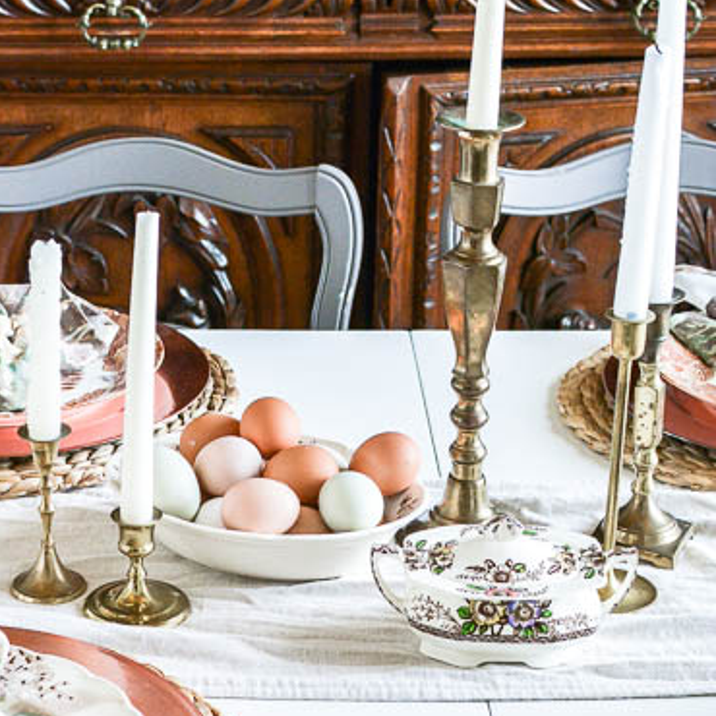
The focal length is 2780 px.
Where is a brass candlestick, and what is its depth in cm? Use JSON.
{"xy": [473, 308], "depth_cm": 205.7}
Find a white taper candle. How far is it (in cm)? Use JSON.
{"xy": [674, 115], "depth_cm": 201.2}
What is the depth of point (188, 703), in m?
1.898
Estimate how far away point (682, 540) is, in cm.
209.4
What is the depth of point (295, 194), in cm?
264.2
